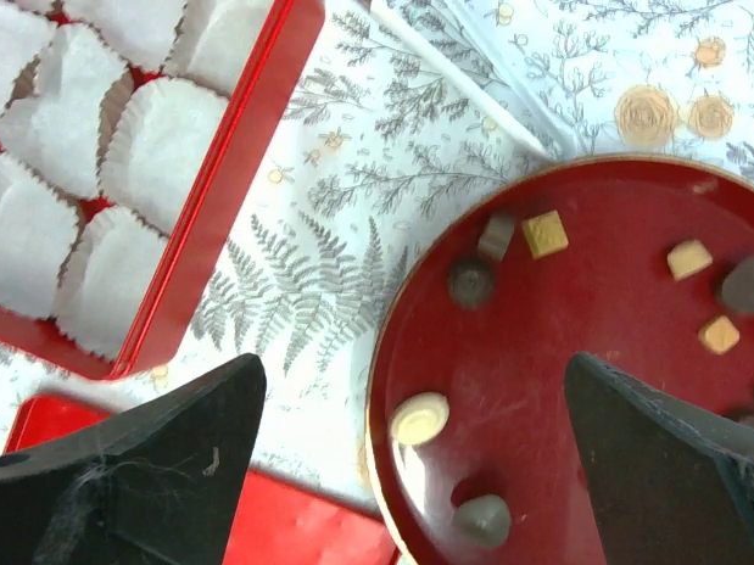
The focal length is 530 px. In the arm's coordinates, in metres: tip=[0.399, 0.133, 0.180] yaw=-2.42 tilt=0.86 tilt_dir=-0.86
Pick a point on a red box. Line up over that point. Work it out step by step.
Red box: at (162, 298)
Spot straight below the gripper: (414, 325)
Offset right in the image ≈ -0.131 m
Offset up in the image ≈ 0.018 m
Image right, in the arm's axes = (cos(yaw), sin(yaw)) = (cos(-2.42), sin(-2.42)) = (-0.751, -0.661)
Image up, in the arm's axes = (-sin(yaw), cos(yaw)) = (0.661, -0.751)
Move = offset right × image right + offset up × image up = -0.131 × (-0.751, -0.661) + 0.018 × (0.661, -0.751) = (0.110, 0.073) m
Goal = tip + move = (0.399, 0.133) + (0.110, 0.073) = (0.509, 0.206) m
Distance to move = √(0.110² + 0.073²) = 0.132 m
Lined up before the move (within 0.02 m)? 0.132 ≥ 0.02, so no
